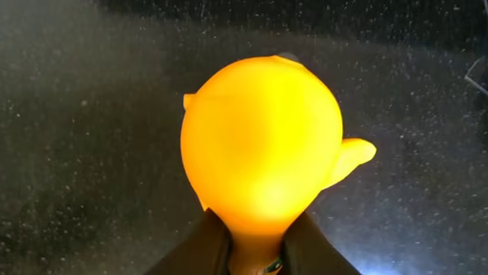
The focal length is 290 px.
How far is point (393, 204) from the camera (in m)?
0.194
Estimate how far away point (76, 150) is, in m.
0.217
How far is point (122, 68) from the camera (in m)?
0.234
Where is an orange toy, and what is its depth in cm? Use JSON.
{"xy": [260, 147], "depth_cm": 7.2}
